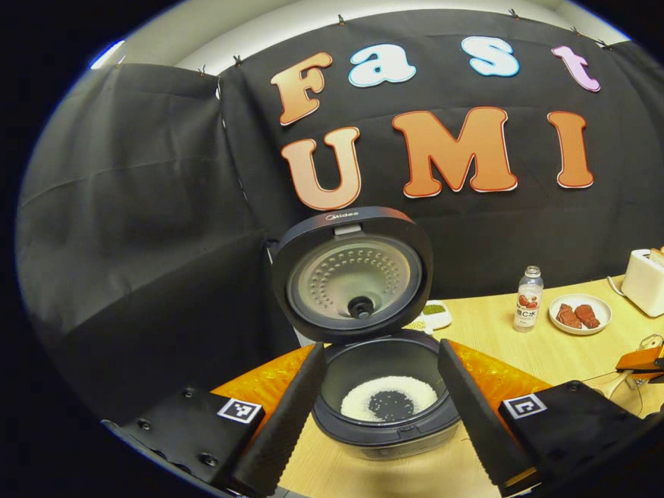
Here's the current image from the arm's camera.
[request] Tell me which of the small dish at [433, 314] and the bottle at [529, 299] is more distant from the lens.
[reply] The small dish, by depth.
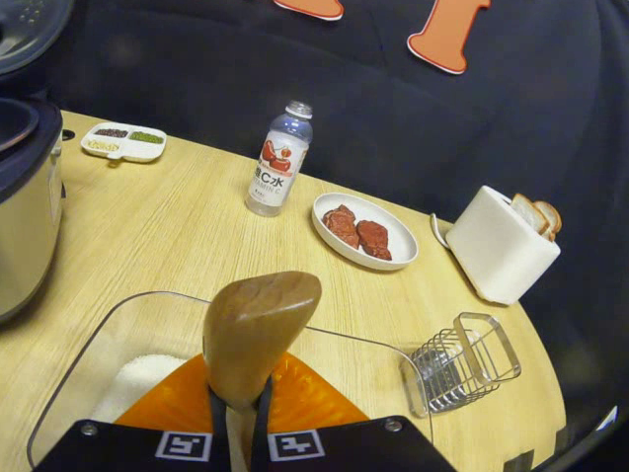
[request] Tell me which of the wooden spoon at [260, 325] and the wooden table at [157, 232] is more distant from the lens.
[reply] The wooden table, by depth.
